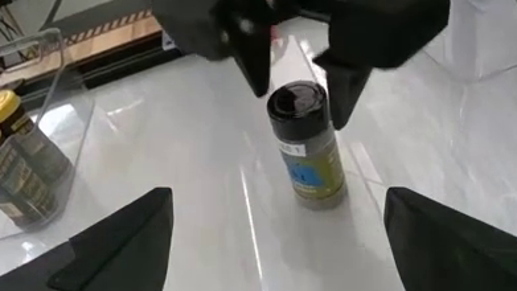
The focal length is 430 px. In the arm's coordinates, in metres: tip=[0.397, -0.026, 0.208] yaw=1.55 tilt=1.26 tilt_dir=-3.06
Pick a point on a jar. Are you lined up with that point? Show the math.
Jar: pixel (307, 146)
Spot straight below the gripper: below the picture
Gap right in the picture ~ 0.001 m
Gap up in the picture ~ 0.154 m
Picture right, in the arm's axes = (cos(yaw), sin(yaw)) = (cos(1.55), sin(1.55)) = (0.021, 1.000)
Picture up, in the arm's axes = (-sin(yaw), cos(yaw)) = (-1.000, 0.021)
Move = gap right * picture right + gap up * picture up = 0.001 * (0.021, 1.000) + 0.154 * (-1.000, 0.021) = (-0.154, 0.004) m
Goal = tip + move = (0.397, -0.026) + (-0.154, 0.004) = (0.243, -0.022) m
Length of the move = sqrt((-0.154)**2 + 0.004**2) = 0.154 m
Lined up (within 0.02 m)? 0.154 >= 0.02, so no
